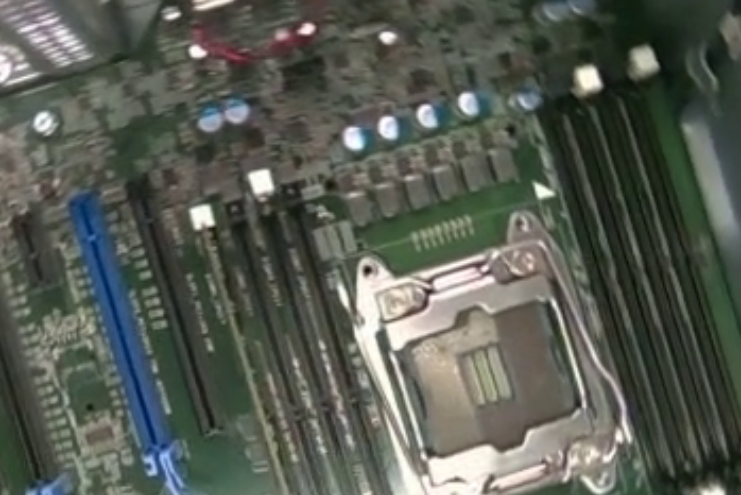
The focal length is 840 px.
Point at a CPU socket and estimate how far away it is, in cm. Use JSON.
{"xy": [502, 398], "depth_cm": 28.9}
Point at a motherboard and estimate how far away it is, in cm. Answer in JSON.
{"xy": [378, 281], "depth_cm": 29.1}
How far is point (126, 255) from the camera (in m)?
0.292
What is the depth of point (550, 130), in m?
0.293
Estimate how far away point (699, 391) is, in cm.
28.9
